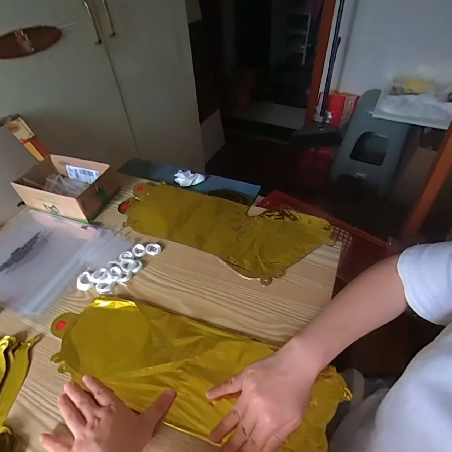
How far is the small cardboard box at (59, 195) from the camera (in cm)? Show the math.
Opposite edges: (12, 180), (108, 202)
Physical size: about 23.3 cm
Apparent size = sqrt((108 - 12)^2 + (202 - 180)^2) = 98 px
Focal length: about 280 px
Distance from the camera = focal length * physical size / apparent size = 280 * 23.3 / 98 = 66.6 cm
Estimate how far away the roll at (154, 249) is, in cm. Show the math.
Opposite edges: (145, 249), (162, 249)
Physical size: about 3.3 cm
Apparent size = 162 - 145 = 17 px
Distance from the camera = focal length * physical size / apparent size = 280 * 3.3 / 17 = 54.4 cm
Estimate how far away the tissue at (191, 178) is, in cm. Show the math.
Opposite edges: (174, 176), (205, 179)
Physical size: about 8.0 cm
Apparent size = sqrt((205 - 174)^2 + (179 - 176)^2) = 31 px
Distance from the camera = focal length * physical size / apparent size = 280 * 8.0 / 31 = 72.3 cm
